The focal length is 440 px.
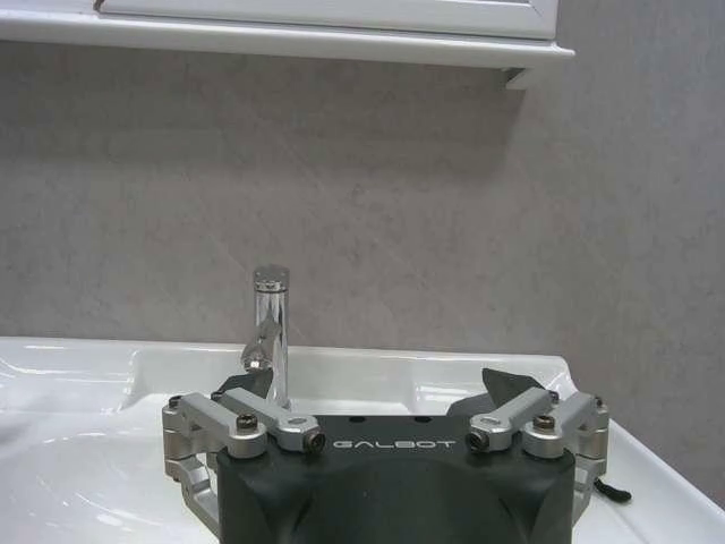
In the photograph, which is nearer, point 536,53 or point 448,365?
point 536,53

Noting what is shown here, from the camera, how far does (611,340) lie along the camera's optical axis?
0.608m

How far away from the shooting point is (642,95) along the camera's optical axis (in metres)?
0.557

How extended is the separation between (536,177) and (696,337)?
0.324 metres

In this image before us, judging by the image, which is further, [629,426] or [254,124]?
[629,426]

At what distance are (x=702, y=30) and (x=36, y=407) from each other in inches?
36.84

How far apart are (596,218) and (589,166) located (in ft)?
0.226

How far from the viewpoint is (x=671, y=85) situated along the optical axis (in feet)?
1.823

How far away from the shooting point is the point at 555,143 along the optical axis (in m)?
0.564

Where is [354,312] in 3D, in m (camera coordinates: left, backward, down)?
(0.004, -0.594, 0.050)

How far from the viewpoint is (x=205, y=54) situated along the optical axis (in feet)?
1.772

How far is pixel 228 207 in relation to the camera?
57.0 cm

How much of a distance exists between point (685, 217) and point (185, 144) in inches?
26.08

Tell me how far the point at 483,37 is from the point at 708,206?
1.292 feet

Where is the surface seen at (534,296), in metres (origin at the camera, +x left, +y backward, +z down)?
(-0.240, -0.596, 0.029)

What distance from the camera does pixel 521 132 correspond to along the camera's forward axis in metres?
0.561

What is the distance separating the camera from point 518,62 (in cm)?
45.9

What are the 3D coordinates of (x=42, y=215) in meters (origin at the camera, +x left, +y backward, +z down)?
(0.408, -0.567, -0.077)

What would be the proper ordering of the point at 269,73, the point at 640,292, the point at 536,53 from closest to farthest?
the point at 536,53, the point at 269,73, the point at 640,292

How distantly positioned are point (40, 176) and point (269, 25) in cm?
36.0

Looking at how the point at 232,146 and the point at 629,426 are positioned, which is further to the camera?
the point at 629,426

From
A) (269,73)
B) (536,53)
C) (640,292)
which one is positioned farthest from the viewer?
(640,292)

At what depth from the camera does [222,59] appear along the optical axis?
1.775 ft
